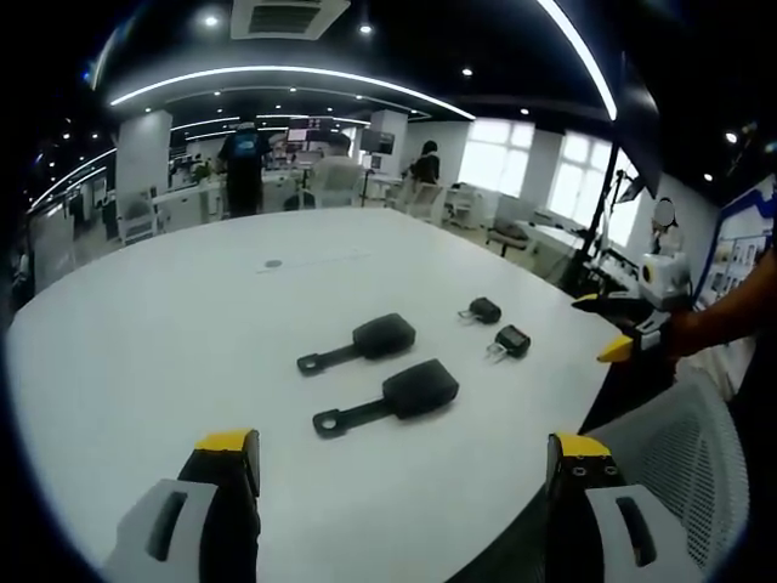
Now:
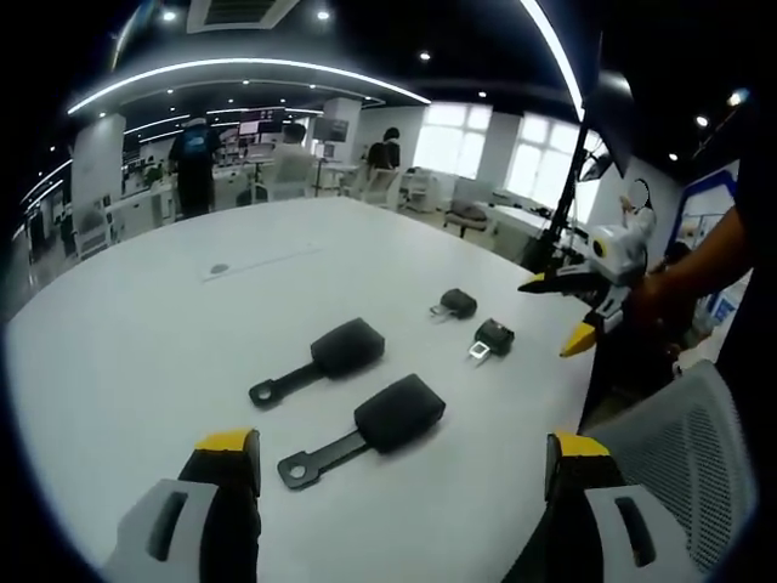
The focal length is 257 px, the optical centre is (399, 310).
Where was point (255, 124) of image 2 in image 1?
[303, 132]
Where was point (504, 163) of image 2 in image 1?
[547, 182]
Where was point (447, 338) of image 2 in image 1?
[471, 337]
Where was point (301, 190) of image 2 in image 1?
[348, 199]
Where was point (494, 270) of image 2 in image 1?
[524, 285]
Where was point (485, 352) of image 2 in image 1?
[502, 352]
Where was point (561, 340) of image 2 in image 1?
[577, 351]
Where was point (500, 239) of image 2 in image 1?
[539, 259]
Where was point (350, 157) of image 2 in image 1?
[396, 169]
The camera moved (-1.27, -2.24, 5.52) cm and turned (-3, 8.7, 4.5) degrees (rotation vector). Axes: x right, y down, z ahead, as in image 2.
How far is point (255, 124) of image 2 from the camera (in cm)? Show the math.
Match in image 1: (303, 132)
Lens distortion: too large to triangulate
Depth by eye ≈ 258.7 cm
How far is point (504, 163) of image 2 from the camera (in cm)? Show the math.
Match in image 1: (547, 182)
Lens distortion: too large to triangulate
Depth by eye ≈ 339.9 cm
